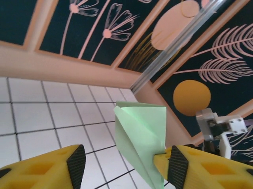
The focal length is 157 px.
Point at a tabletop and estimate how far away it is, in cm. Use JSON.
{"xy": [31, 114], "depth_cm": 45.4}
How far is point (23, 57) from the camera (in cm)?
48.0
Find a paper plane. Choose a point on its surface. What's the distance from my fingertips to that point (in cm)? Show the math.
Where the fingertips would meet: at (128, 152), depth ≈ 9.4 cm
Paper plane: at (140, 133), depth ≈ 26.1 cm
Forward = object depth - fingertip depth = 26.1 - 9.4 = 16.7 cm
Right of the fingertips ≈ 2.3 cm
Down from the fingertips ≈ 3.0 cm
Straight-line distance = √(forward² + right² + down²) = √(16.7² + 2.3² + 3.0²) = 17.1 cm
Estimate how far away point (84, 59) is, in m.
0.608
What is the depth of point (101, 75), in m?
0.732
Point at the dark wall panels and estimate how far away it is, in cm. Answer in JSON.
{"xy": [118, 35], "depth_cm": 59.5}
